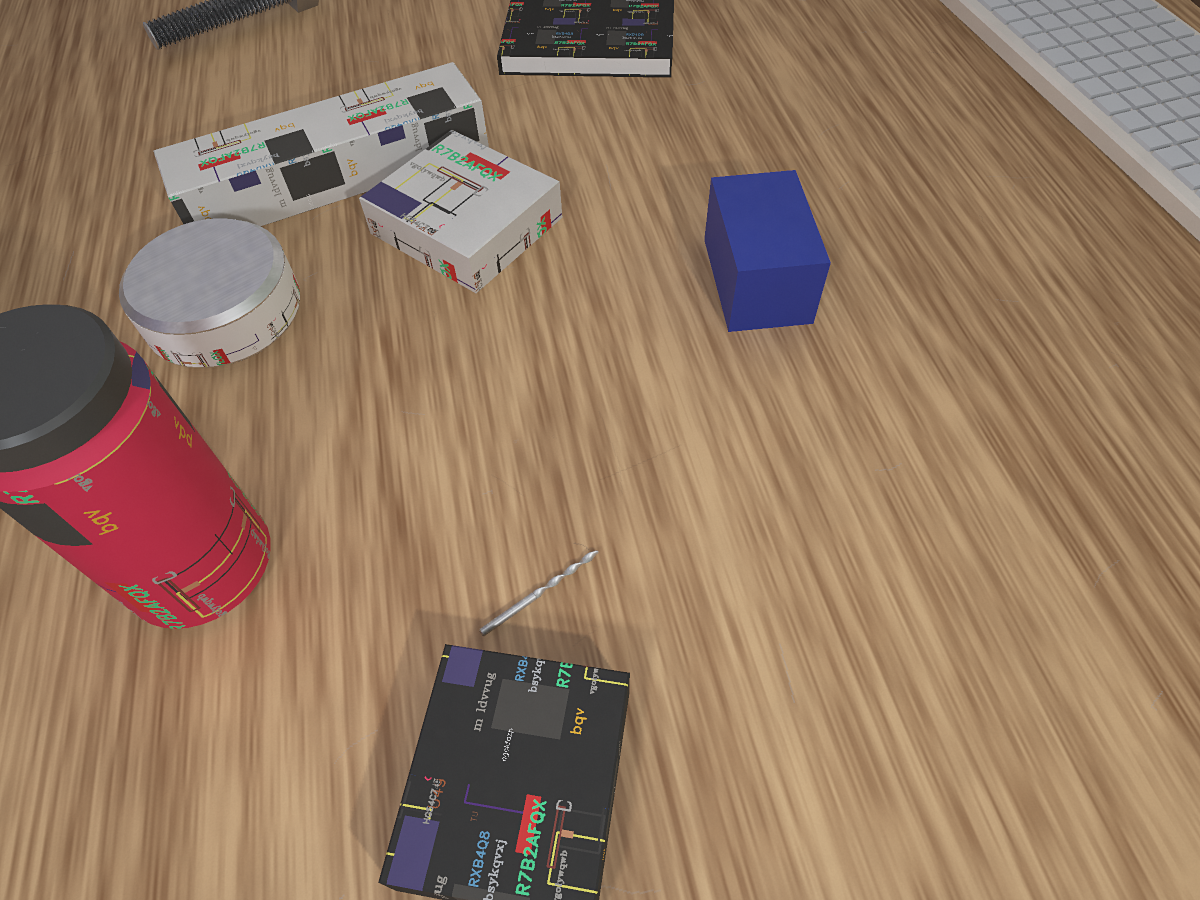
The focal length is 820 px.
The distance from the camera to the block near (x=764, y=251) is 41.2 centimeters.
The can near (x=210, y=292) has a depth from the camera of 41.8 centimeters.
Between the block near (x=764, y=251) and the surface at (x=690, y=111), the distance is 19.2 centimeters.
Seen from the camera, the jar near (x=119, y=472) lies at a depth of 26.7 centimeters.
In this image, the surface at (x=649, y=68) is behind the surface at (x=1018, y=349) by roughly 14.2 centimeters.
